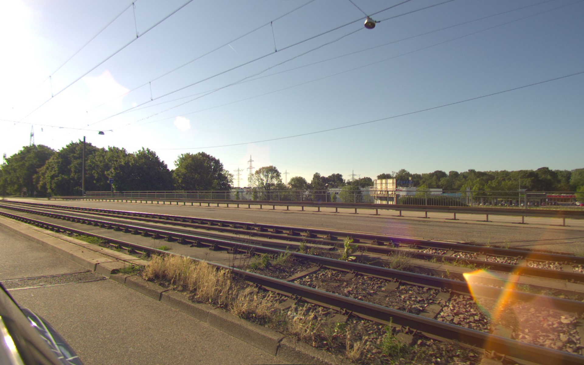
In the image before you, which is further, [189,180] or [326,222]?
[189,180]

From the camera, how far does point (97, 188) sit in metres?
59.4

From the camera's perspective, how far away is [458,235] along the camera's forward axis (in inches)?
375

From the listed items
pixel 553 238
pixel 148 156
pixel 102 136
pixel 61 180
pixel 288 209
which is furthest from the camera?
pixel 61 180

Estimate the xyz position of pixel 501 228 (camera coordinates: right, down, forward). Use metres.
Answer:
(8.20, 1.76, 11.65)

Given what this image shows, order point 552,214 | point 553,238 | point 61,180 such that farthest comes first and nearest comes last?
1. point 61,180
2. point 552,214
3. point 553,238

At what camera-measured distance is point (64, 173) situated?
7053 cm

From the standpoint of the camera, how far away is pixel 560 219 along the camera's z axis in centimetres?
1450

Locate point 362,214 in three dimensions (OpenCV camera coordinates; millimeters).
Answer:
(4388, 1905, 17826)

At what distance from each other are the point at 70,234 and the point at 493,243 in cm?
1210

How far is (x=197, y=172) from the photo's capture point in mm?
76877

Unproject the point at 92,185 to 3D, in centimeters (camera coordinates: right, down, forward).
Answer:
(-3853, 79, 6010)

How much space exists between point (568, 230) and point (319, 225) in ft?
30.6

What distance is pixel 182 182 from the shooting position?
248 feet

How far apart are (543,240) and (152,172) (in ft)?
187

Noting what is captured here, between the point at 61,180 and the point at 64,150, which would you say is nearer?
the point at 61,180

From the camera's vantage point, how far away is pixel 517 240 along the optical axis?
8.75 meters

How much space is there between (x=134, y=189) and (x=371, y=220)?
47.5 metres

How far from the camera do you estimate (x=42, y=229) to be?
9679mm

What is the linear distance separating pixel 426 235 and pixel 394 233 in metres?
0.97

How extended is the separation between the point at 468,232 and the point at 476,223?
3.73 metres

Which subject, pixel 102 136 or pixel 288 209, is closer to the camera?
pixel 288 209

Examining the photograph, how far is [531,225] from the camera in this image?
1228 centimetres
